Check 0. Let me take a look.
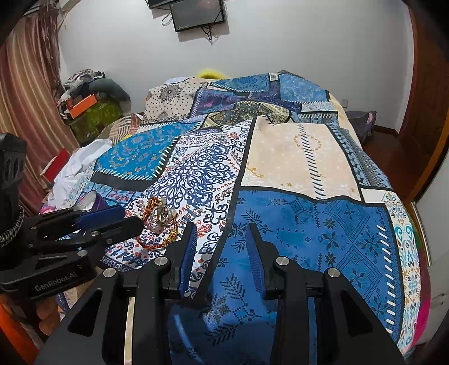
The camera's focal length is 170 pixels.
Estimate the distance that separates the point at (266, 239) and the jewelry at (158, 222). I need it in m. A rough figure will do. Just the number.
0.12
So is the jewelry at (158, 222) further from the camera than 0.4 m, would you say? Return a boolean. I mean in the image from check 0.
False
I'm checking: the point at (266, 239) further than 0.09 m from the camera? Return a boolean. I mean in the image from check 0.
True
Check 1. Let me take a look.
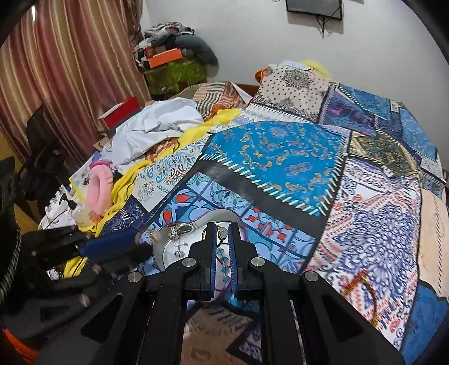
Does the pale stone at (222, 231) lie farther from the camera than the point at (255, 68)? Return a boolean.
False
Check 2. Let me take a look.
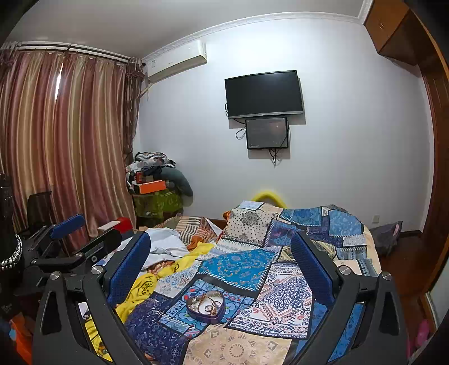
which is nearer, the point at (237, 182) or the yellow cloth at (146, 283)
yellow cloth at (146, 283)
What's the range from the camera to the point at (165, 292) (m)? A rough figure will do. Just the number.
0.48
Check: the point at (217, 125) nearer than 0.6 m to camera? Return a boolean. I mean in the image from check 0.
True
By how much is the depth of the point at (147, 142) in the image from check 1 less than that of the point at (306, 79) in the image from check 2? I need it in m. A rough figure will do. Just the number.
0.67
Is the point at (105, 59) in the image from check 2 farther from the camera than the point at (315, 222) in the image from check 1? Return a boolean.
True
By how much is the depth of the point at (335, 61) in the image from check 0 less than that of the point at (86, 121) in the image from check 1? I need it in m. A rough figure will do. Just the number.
0.25
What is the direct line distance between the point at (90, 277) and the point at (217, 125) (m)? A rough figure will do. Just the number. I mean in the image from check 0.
0.43
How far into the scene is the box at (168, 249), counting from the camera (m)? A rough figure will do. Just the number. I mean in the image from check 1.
0.17
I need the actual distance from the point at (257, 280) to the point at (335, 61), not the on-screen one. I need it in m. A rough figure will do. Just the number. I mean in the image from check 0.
1.67
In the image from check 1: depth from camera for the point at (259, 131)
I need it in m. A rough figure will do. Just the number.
0.29
